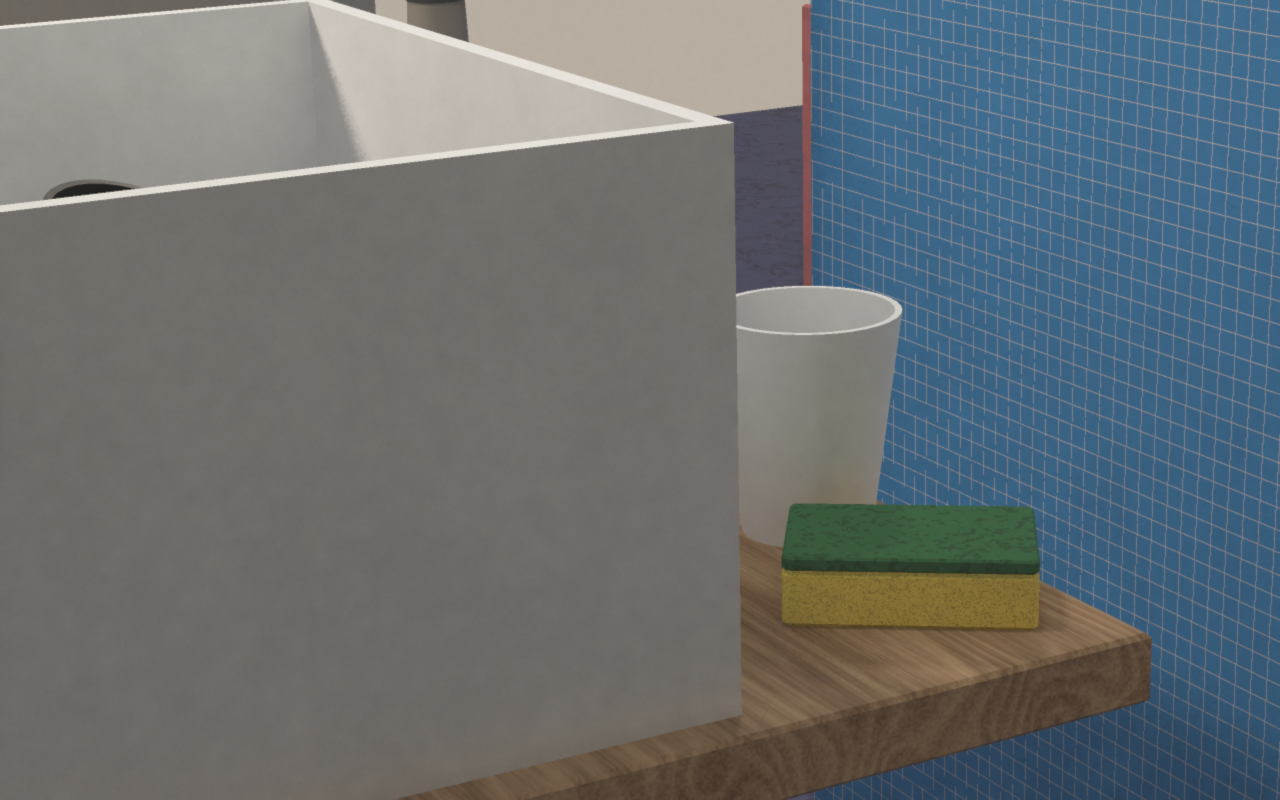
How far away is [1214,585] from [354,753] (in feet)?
2.581

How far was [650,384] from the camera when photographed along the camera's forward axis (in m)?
0.856

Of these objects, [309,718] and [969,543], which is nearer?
[309,718]

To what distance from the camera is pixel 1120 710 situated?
1590 millimetres

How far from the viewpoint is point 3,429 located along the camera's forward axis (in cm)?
75.3

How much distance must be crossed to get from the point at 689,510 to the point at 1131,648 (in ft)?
0.682

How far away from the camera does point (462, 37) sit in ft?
3.981

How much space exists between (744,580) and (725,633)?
5.70 inches

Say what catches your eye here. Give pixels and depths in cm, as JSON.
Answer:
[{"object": "cup", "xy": [811, 399], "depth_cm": 104.6}]

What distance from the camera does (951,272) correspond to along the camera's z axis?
66.11 inches

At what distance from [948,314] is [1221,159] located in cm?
30.6

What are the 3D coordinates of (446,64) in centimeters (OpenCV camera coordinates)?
(-8.1, -14.1, 103.7)

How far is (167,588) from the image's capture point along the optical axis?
2.594ft

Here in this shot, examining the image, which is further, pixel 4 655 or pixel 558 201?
pixel 558 201

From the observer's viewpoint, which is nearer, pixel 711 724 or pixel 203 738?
pixel 203 738

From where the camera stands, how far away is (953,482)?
1.718 m

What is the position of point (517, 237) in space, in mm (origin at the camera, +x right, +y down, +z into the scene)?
(-41, -54, 818)

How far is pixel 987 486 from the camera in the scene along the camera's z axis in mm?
1682
